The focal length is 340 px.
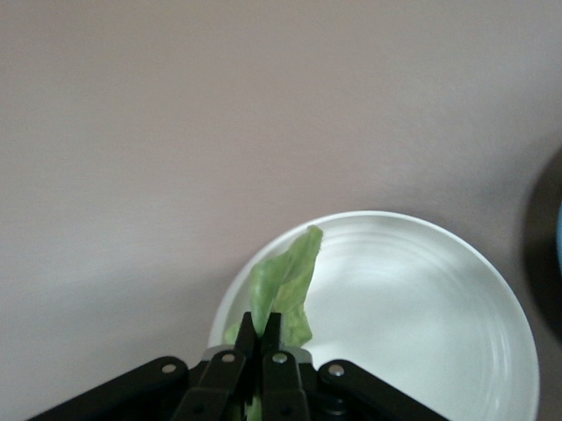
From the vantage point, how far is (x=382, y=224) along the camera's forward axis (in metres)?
0.214

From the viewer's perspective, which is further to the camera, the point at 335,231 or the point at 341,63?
the point at 341,63

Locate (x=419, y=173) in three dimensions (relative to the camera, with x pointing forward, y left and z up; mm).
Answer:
(232, -93, 28)

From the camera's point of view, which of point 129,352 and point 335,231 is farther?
point 129,352

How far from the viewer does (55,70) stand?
0.845 feet

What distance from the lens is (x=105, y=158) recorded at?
0.252 m

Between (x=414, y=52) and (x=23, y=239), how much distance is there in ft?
1.046

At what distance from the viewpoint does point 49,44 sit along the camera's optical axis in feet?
0.849

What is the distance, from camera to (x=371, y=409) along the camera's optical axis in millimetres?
93

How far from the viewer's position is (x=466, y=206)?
22.9cm

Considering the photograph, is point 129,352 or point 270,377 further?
point 129,352

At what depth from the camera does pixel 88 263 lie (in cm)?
25.1

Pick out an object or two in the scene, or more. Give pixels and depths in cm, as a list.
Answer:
- beige plate (421, 308): 22.2 cm
- lettuce (289, 281): 16.5 cm

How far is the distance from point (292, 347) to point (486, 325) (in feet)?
0.491

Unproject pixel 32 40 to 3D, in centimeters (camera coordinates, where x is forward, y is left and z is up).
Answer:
(26.0, 19.3, 13.4)

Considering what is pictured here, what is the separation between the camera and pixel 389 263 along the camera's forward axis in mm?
223

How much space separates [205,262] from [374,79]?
0.176 meters
